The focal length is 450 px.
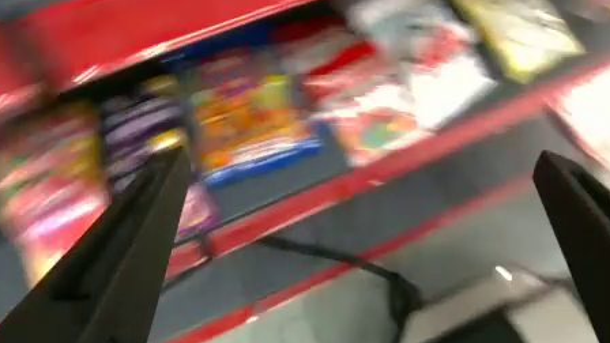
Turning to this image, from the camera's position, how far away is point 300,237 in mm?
1016

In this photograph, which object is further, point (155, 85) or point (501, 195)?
point (501, 195)

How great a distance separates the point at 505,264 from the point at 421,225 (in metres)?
0.263

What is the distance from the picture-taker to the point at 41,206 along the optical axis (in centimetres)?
59.2

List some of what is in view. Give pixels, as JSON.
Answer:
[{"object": "dark cable", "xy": [366, 266]}]

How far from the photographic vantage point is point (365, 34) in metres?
0.685

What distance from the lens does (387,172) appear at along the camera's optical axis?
66.8 cm

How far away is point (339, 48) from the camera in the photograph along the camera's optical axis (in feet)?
2.235

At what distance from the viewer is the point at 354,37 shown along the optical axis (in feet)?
2.264

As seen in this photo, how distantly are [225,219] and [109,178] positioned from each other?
172 mm

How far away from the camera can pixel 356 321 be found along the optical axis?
1.075m

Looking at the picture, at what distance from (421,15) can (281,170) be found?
33.0cm

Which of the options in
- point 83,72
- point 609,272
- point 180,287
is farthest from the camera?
point 180,287

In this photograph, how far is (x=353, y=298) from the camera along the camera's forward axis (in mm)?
1092

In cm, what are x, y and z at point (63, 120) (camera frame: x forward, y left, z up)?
(65.8, 34.3, 7.2)

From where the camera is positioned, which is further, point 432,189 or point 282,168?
point 432,189

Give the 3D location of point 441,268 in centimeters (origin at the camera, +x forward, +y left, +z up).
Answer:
(108.3, -34.4, -24.3)

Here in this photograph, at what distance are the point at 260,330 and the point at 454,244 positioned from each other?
523 mm
